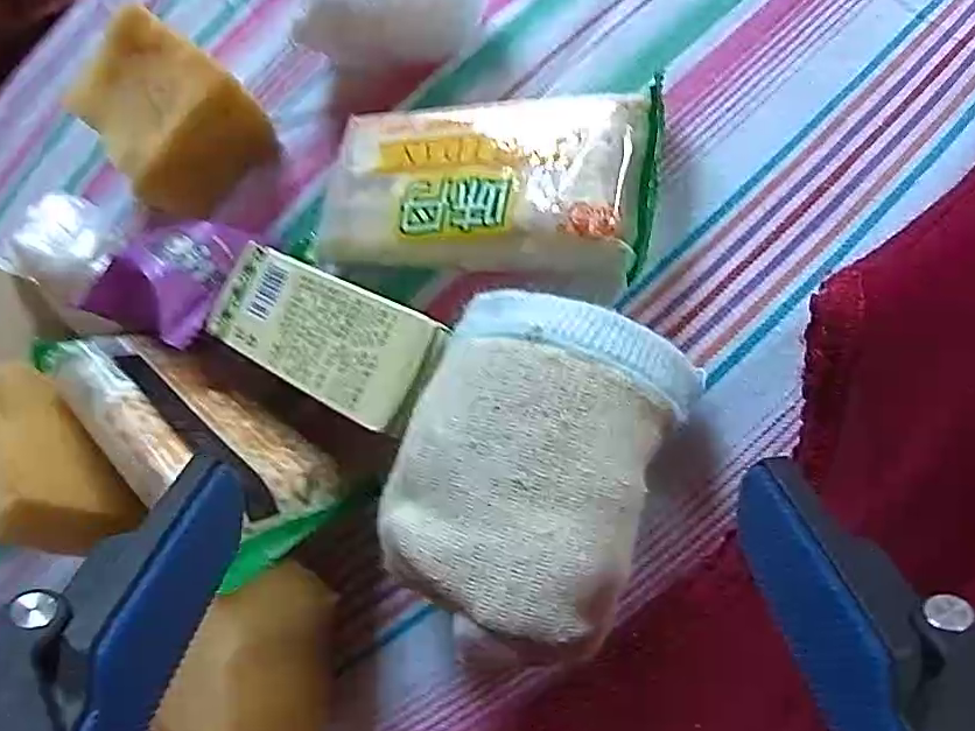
Q: Give me the width of the soft knitted pouch, please.
A: Roughly 5.1 cm
